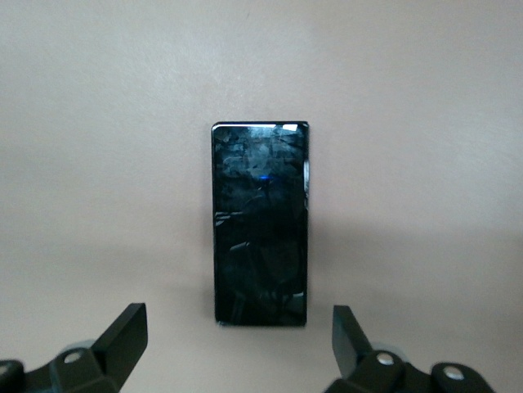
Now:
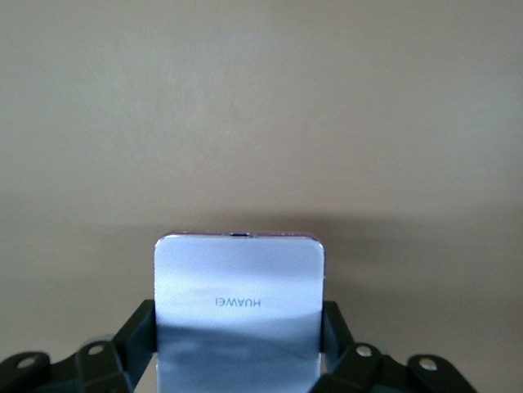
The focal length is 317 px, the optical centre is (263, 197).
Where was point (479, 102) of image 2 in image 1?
[484, 135]
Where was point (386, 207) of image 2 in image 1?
[389, 216]
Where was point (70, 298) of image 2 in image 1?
[103, 256]
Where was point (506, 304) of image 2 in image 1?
[481, 315]
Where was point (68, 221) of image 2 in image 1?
[110, 189]
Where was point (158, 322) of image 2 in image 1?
moved
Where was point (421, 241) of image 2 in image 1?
[415, 250]
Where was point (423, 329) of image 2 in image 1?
[406, 327]
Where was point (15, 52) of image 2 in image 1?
[87, 37]
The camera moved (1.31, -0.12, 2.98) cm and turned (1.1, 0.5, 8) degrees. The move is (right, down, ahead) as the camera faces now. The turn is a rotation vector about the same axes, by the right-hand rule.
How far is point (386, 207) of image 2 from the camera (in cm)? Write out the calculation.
In image 1: (389, 216)
Lens distortion: small
Without the rotation = (389, 216) rotated by (-1.1, -0.5, -8) degrees = (388, 205)
Parallax in x = 388 - 386 = 2 px, too small to triangulate
Estimated depth ≈ 22.0 cm
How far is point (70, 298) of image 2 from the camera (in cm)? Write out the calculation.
In image 1: (103, 256)
Lens distortion: small
Without the rotation = (103, 256) rotated by (-1.1, -0.5, -8) degrees = (109, 285)
Parallax in x = 109 - 70 = 39 px
Pixels from centre = 109 - 263 = -154 px
Depth = (focal length · move right - pixels from centre · move ahead) / parallax = (317 · 1.31 - (-154) · 2.98) / 39 = (415.27 - (-458.92)) / 39 = 874.19 / 39 = 22.4 cm
